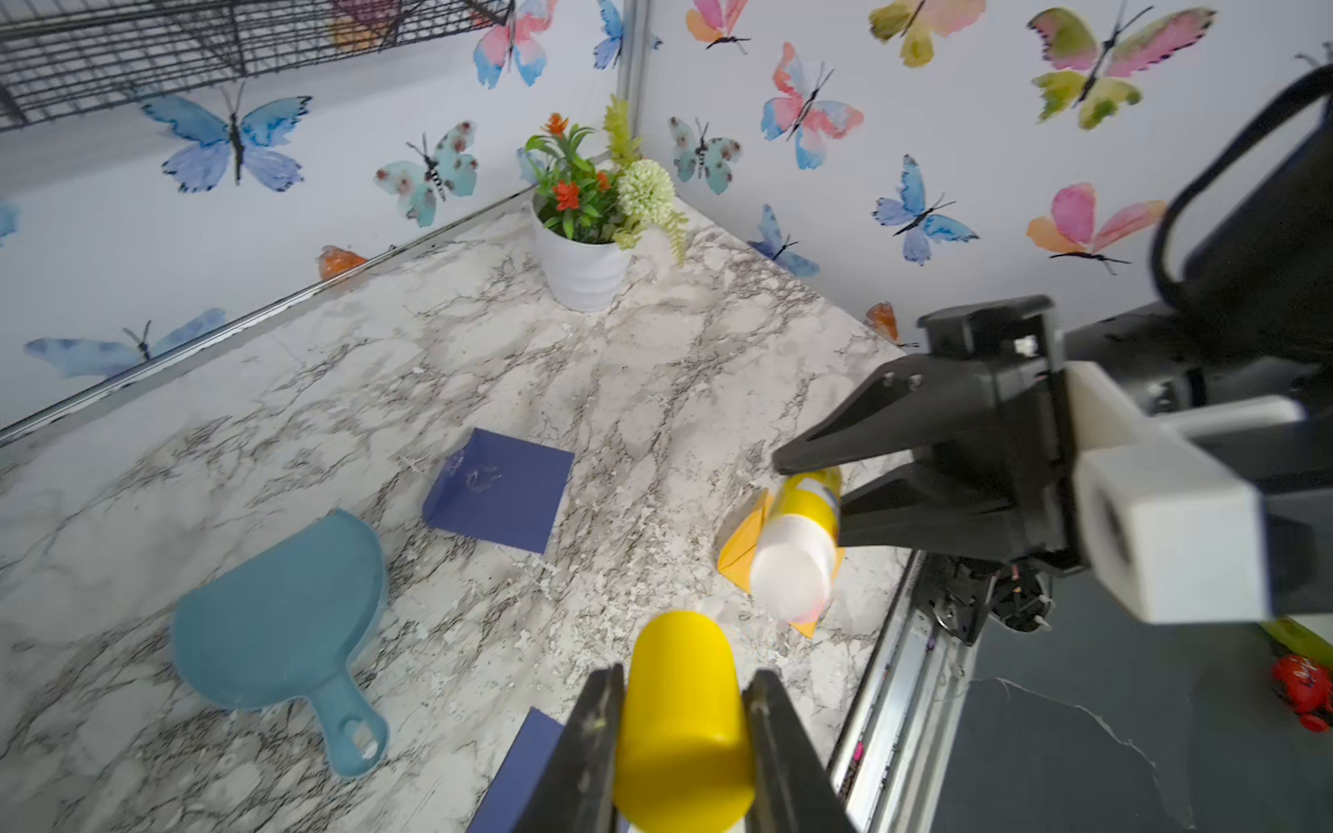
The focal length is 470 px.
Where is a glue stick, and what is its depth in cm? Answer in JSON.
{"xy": [793, 562], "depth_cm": 14.0}
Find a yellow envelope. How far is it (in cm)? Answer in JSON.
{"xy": [738, 550], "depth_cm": 49.4}
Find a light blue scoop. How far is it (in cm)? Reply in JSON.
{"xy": [271, 632], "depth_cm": 37.3}
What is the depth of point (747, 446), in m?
0.57
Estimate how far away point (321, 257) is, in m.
0.56
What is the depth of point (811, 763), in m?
0.07
